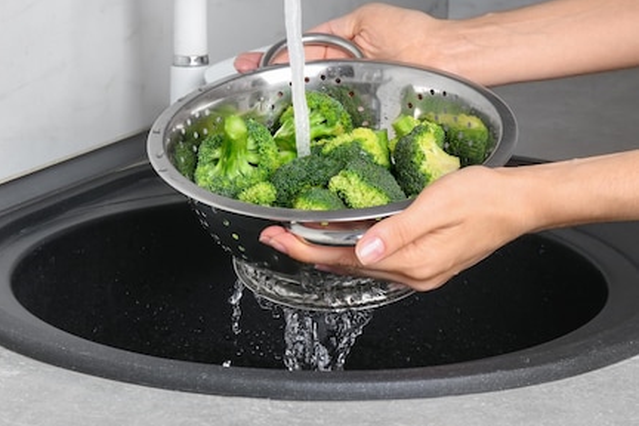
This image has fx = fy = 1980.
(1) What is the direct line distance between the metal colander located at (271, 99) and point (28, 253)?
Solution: 0.2 meters.
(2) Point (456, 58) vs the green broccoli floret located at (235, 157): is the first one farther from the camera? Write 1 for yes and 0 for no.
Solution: 1
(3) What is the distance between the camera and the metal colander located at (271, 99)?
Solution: 1.4 meters.
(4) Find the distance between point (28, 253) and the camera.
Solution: 1.4 meters.
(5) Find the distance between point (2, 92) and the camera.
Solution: 1.5 meters.
